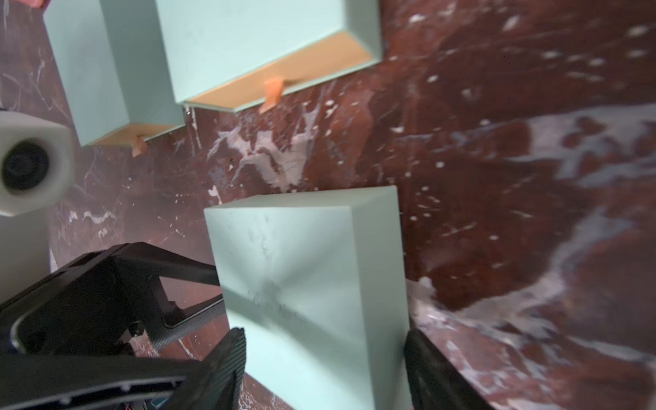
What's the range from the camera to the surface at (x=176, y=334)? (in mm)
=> 150 millimeters
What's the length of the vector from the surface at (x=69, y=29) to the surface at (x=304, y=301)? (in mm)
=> 227 millimeters
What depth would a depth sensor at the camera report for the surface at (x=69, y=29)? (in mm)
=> 152 millimeters
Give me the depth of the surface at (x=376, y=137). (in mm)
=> 107 millimeters
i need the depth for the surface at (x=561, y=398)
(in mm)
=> 94 millimeters
